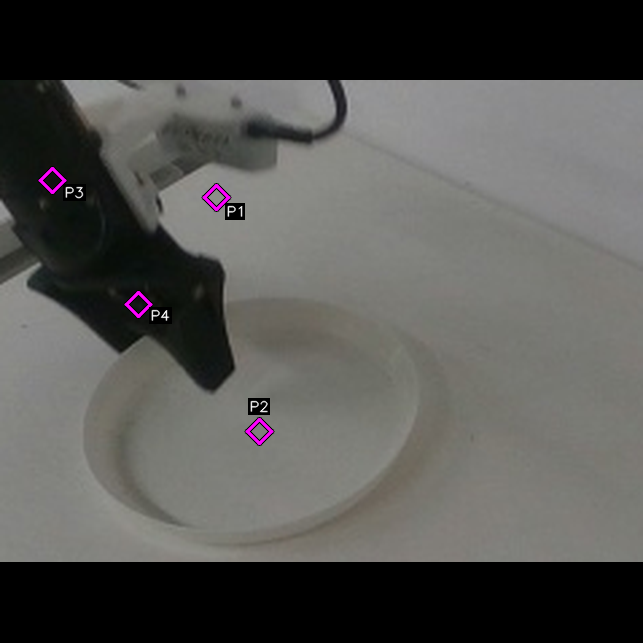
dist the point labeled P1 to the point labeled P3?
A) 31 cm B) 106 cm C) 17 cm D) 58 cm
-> A)
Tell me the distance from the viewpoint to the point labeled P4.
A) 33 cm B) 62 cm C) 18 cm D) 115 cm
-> B)
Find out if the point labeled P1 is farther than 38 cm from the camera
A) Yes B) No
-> A)
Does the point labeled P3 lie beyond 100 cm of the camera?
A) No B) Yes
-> A)
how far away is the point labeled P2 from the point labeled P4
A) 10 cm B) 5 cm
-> A)
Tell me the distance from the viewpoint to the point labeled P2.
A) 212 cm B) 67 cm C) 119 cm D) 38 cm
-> B)
